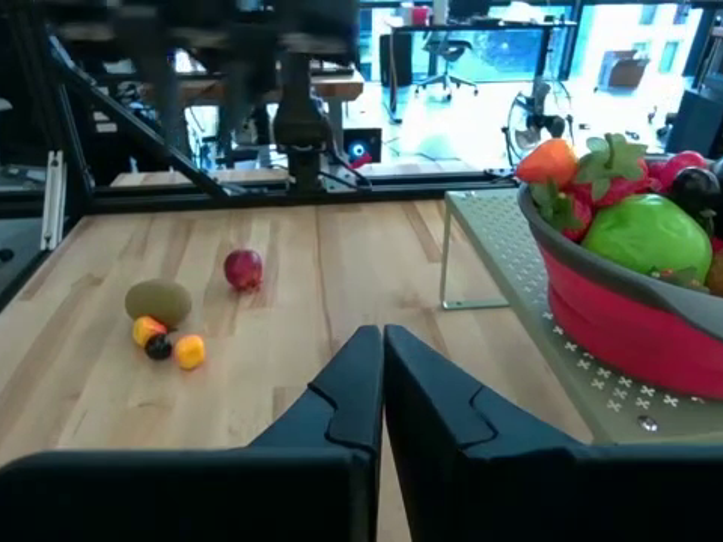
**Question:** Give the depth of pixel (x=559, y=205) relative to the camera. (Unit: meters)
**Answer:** 0.272 m

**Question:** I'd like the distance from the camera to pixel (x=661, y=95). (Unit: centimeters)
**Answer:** 360.2 cm

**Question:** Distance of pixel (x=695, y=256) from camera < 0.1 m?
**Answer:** No

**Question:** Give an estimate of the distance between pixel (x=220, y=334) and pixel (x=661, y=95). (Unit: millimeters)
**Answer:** 4096 mm

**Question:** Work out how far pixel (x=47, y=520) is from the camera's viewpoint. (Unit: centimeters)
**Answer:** 3.5 cm

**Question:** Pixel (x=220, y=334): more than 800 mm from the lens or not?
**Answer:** No

